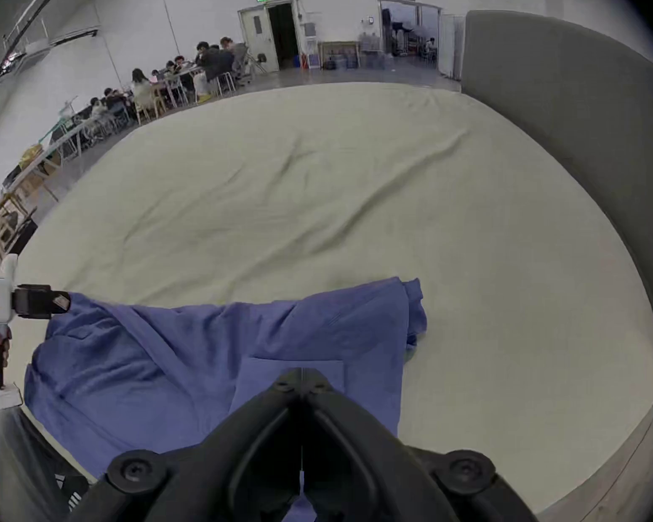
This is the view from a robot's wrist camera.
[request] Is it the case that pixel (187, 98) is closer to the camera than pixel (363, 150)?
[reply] No
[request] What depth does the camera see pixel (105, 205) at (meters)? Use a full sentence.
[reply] The distance between the camera and pixel (105, 205) comes out to 0.439 m.
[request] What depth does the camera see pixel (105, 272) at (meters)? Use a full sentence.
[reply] Relative to the camera, pixel (105, 272) sits at a depth of 0.291 m.
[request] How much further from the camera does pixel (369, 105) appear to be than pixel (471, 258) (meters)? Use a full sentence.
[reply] The camera's distance to pixel (369, 105) is greater than its distance to pixel (471, 258) by 0.405 m.
